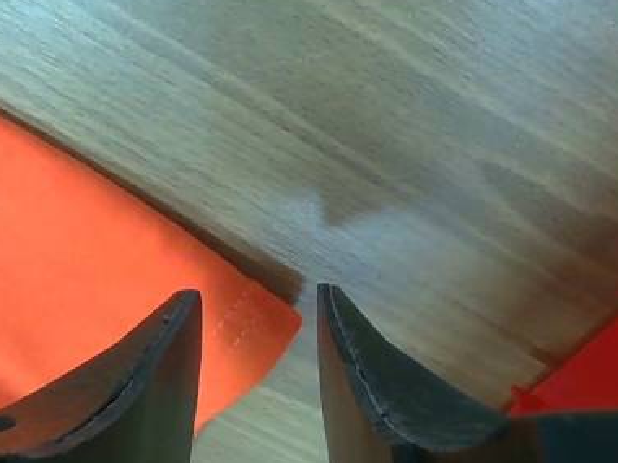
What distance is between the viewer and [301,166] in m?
0.16

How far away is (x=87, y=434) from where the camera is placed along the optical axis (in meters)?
0.07

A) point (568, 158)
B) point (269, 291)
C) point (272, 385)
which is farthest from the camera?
point (272, 385)

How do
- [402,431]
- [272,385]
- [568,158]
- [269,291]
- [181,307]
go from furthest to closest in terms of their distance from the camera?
[272,385] > [269,291] > [568,158] > [181,307] > [402,431]

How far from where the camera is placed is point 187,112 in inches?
6.05

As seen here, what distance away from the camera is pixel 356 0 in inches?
5.42

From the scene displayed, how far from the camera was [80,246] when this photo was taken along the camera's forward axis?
0.17 meters

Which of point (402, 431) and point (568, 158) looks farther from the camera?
point (568, 158)

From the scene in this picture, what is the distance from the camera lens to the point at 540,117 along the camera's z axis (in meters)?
0.15

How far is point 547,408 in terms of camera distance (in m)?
0.18

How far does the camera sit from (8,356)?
198 mm

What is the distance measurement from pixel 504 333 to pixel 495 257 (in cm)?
2.6

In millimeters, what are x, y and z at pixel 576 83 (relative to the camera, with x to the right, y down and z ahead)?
(59, -33, 144)

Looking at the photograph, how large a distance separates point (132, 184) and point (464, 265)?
0.294 ft

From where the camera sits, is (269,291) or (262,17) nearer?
(262,17)

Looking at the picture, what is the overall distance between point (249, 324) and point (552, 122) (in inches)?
3.73

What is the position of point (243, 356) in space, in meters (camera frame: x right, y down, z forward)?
(-0.019, 0.037, 0.189)

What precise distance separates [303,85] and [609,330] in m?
0.10

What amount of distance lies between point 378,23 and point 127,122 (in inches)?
2.54

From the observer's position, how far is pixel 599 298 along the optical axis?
0.17 meters

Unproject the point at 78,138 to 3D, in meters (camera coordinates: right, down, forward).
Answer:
(-0.058, -0.023, 0.160)

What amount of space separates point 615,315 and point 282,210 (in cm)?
9.5
